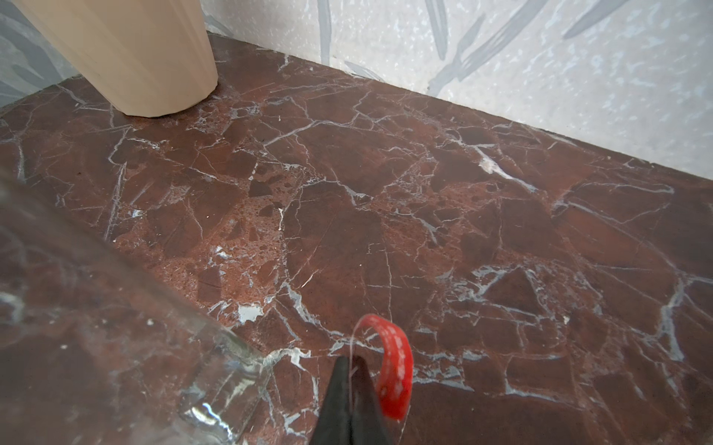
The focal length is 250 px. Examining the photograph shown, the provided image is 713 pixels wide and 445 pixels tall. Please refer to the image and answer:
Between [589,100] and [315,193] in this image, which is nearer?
[315,193]

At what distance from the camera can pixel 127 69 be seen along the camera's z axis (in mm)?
297

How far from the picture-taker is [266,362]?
0.19 m

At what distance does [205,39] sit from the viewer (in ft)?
1.16

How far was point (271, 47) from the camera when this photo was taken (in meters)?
0.51

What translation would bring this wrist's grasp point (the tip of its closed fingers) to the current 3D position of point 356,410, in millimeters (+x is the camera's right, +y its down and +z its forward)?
(2, -4, -28)

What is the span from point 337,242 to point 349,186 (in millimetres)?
70

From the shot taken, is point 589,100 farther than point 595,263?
Yes

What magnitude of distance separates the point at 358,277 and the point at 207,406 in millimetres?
137

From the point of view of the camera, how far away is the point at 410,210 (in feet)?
0.86

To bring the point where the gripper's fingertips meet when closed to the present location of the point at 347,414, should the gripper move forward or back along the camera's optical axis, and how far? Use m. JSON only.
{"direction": "back", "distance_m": 0.029}

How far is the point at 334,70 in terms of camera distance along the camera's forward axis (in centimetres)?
43.2

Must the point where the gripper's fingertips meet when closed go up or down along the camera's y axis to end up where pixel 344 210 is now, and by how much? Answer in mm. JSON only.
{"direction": "up", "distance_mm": 63}

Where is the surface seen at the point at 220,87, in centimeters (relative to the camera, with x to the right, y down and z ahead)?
(-20.7, -20.7, 40.7)

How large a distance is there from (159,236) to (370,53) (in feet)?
1.27

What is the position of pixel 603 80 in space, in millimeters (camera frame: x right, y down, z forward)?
(296, -155, 290)

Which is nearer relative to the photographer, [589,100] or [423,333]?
[423,333]

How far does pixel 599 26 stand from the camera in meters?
0.27

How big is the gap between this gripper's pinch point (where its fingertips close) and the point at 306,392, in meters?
0.10

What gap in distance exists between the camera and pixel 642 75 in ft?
0.89

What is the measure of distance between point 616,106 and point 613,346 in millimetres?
270

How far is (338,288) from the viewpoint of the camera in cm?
21.6

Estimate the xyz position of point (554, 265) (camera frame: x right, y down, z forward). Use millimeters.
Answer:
(185, 35, 224)

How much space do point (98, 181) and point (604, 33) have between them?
1.915 ft

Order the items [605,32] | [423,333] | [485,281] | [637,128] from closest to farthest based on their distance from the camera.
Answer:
[423,333], [485,281], [605,32], [637,128]

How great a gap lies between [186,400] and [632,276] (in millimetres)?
370

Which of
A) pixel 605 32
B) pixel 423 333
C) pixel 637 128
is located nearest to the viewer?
pixel 423 333
